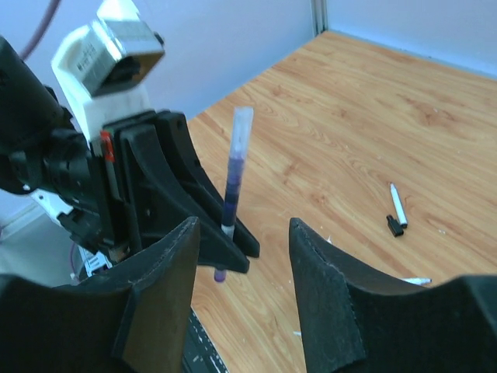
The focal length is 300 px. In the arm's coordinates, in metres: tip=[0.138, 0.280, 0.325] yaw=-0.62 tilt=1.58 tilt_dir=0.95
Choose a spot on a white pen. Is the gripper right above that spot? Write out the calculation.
White pen: at (402, 221)
Going straight down, the gripper lands at: (301, 358)
Gap right in the image: about 0.171 m
Gap up in the image: about 0.170 m
Image right, in the arm's axes = (cos(yaw), sin(yaw)) = (cos(-0.62), sin(-0.62)) = (0.814, -0.581)
Image up, in the arm's axes = (-sin(yaw), cos(yaw)) = (0.581, 0.814)
Move = gap right * image right + gap up * image up = 0.171 * (0.814, -0.581) + 0.170 * (0.581, 0.814) = (0.238, 0.039) m
New position = tip + move = (0.138, 0.280) + (0.238, 0.039) = (0.376, 0.319) m
Distance to move = sqrt(0.238^2 + 0.039^2) = 0.241 m
Lined up (within 0.02 m)? 0.241 >= 0.02, so no
